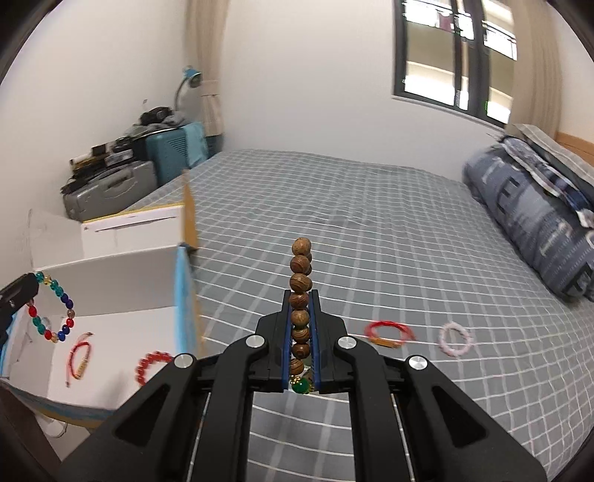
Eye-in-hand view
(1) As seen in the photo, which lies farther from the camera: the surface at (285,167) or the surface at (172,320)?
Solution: surface at (285,167)
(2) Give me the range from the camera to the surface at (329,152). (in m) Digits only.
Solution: 1.156
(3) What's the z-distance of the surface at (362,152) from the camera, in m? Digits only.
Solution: 1.109
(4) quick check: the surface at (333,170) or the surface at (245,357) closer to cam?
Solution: surface at (245,357)
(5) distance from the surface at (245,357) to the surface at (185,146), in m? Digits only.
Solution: 1.229
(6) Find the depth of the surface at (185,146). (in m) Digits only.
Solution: 0.996
